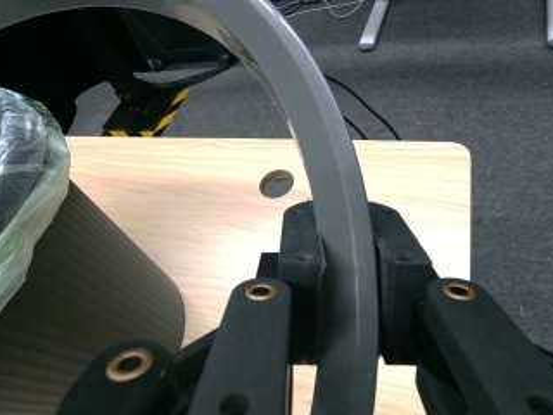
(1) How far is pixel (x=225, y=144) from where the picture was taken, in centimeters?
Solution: approximately 60.1 cm
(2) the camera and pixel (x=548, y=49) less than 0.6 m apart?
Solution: no
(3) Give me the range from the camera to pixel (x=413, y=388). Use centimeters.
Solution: approximately 33.6 cm
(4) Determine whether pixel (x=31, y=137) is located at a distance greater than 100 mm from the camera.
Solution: yes
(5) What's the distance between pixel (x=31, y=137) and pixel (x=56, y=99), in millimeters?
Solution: approximately 1690 mm
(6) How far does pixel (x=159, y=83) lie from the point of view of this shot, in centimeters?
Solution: approximately 191.4 cm
